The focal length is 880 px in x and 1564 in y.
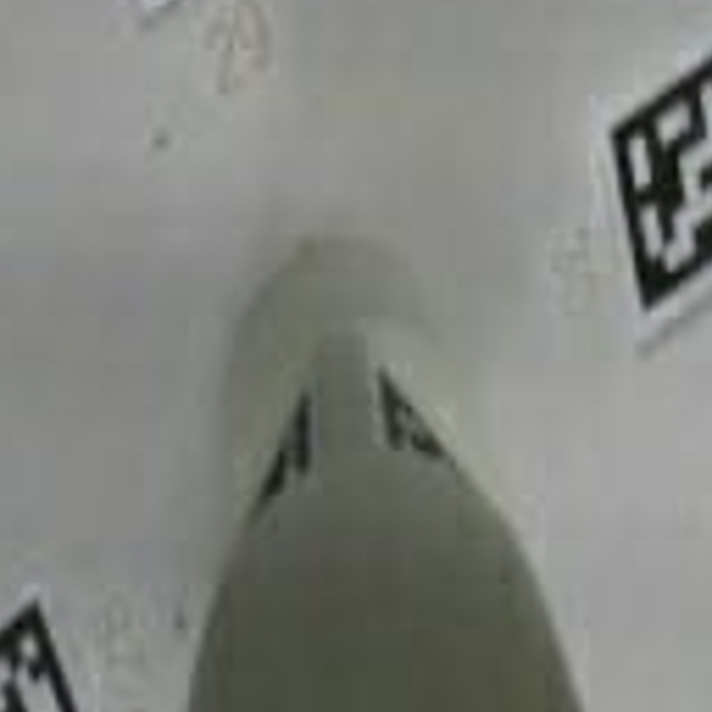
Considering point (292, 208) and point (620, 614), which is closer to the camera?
point (292, 208)

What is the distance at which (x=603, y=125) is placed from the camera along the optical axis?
0.149 metres

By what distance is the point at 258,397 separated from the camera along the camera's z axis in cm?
13.8

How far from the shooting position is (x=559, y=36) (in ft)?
0.477

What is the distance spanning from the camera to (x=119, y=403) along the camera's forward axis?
0.477 ft

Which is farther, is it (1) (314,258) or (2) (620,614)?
(2) (620,614)

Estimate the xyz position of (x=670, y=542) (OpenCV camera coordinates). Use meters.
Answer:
(0.058, 0.019, 0.164)

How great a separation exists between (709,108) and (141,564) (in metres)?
0.106

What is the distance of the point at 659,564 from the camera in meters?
0.164

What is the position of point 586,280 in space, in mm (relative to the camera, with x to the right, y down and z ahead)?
(40, -7, 154)

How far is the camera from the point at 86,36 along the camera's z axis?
13.5 centimetres

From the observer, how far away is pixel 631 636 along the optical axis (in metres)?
0.166

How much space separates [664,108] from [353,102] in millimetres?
53

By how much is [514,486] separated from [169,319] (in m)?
0.063

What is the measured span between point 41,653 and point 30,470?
19mm

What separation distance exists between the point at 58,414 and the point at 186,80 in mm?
38

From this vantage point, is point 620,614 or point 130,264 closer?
point 130,264

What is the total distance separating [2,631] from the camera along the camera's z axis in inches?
5.86

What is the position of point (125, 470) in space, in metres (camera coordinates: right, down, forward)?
(-0.039, 0.011, 0.147)

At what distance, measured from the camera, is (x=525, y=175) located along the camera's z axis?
0.149 m

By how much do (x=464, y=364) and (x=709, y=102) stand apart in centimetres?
4.8
